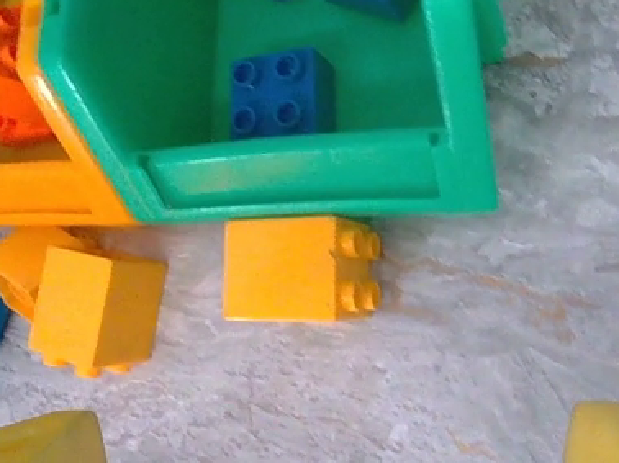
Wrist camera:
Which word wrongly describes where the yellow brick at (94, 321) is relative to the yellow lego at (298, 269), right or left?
right
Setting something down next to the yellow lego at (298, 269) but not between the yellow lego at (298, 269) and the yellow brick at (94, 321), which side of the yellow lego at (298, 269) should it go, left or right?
right
